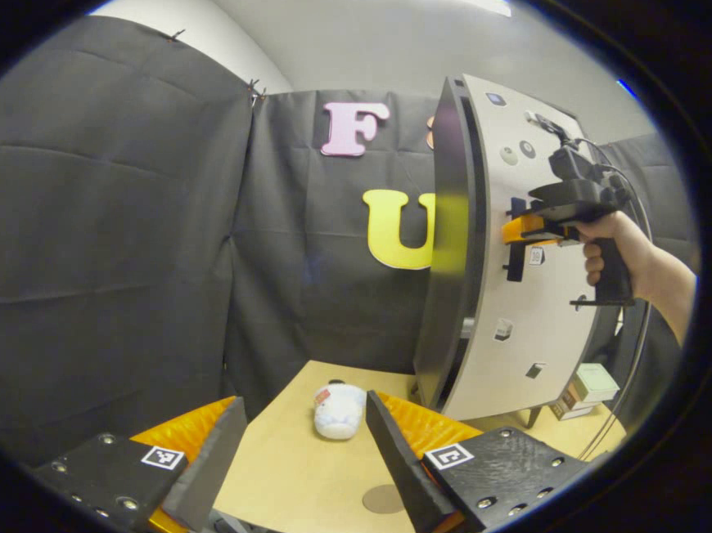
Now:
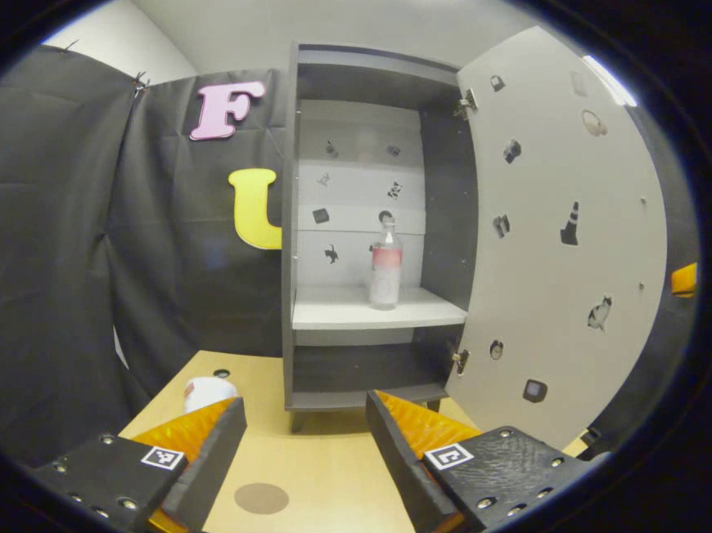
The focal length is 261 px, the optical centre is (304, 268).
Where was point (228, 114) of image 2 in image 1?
[357, 133]
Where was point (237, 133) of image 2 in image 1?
[367, 153]
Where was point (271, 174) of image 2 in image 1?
[404, 197]
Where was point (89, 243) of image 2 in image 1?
[213, 243]
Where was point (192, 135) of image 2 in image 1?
[323, 149]
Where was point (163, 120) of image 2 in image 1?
[290, 131]
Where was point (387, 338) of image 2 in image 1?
hidden
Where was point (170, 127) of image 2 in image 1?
[299, 139]
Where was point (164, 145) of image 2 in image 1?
[294, 155]
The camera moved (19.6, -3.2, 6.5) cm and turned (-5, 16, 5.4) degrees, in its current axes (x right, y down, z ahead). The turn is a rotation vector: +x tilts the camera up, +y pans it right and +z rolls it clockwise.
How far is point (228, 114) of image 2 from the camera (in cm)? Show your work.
Same point in image 1: (357, 133)
Lens distortion: too large to triangulate
Depth by eye ~ 83.6 cm
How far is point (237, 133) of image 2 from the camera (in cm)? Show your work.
Same point in image 1: (367, 153)
Lens distortion: too large to triangulate
Depth by eye ~ 83.9 cm
